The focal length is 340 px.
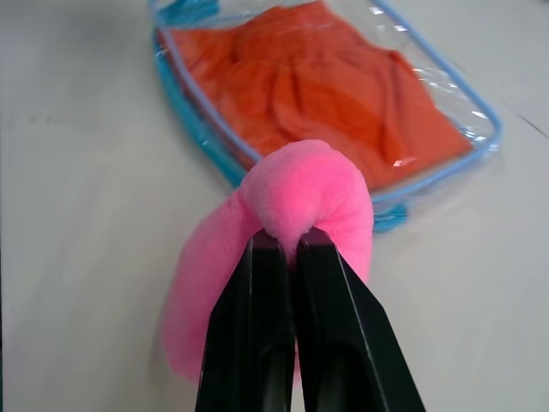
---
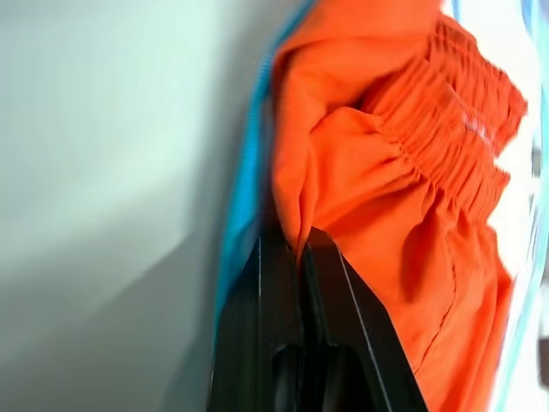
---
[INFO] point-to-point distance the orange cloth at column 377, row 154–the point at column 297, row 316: 7.4 cm
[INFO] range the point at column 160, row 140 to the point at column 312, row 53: 4.4 cm
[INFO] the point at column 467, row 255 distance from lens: 15.4 cm
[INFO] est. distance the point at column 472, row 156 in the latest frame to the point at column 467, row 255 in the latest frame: 4.6 cm
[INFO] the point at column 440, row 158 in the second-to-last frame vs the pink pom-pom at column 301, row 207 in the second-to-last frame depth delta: 15.4 cm
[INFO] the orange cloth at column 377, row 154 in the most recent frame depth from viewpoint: 11.6 cm
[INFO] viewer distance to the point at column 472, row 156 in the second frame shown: 15.8 cm
